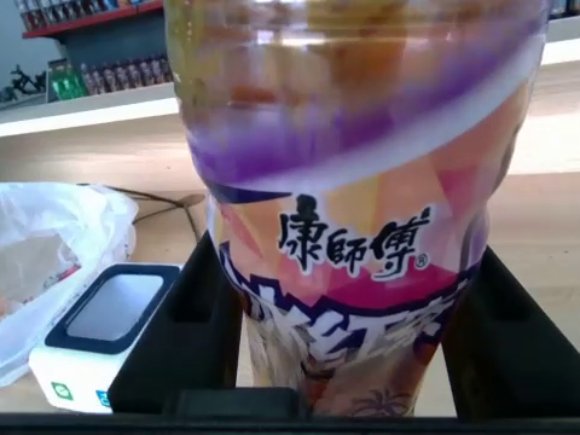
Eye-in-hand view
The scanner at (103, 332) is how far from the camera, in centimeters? 31.7 centimeters or so.
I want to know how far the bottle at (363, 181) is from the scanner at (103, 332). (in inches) Approximately 12.4 inches.
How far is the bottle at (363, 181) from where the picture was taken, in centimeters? It's 6.2 centimeters away.
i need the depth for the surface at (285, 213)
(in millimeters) Its depth is about 67 millimeters.
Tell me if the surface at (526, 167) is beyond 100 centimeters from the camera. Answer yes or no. no
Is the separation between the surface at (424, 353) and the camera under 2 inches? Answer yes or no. no
